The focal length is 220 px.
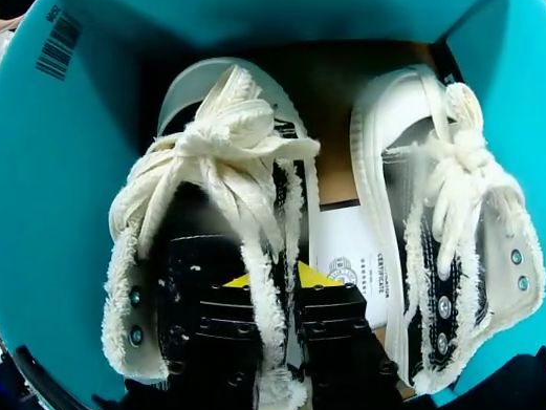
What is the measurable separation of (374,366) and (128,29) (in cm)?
21.3

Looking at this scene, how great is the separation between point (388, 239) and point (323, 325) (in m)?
0.080

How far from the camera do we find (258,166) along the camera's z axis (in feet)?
0.270

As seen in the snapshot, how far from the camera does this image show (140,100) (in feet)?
0.403

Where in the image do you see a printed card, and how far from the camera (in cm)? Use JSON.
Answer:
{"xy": [352, 251], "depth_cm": 15.8}

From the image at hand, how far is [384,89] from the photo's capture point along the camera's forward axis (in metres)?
0.106

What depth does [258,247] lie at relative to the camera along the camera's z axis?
7.2cm

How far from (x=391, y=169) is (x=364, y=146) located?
0.088ft

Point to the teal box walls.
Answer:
[31, 200]

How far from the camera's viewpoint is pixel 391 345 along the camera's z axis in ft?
0.452

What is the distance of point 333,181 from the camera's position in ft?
0.511

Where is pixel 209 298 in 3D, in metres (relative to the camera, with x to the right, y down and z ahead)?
(-0.025, 0.036, 0.077)

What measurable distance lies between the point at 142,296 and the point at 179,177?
0.168 ft

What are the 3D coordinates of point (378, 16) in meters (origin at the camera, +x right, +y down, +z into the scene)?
(0.079, -0.142, 0.107)

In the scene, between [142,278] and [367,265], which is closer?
[142,278]

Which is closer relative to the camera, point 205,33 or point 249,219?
point 249,219

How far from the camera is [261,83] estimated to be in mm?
104

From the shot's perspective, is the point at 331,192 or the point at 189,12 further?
the point at 331,192

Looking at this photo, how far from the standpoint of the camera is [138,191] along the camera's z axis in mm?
73
